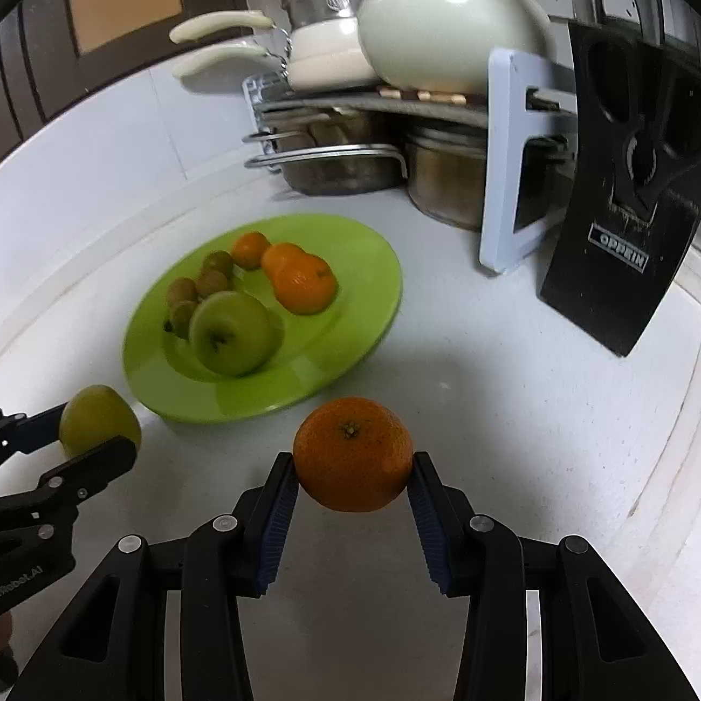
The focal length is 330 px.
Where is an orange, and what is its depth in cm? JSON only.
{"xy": [352, 446], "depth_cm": 10.1}
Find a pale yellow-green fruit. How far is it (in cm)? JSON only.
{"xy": [97, 414], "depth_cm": 12.3}
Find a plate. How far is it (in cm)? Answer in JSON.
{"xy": [322, 346], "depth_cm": 19.7}
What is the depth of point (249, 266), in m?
0.27
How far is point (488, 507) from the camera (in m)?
0.14
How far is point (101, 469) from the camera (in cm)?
11.3
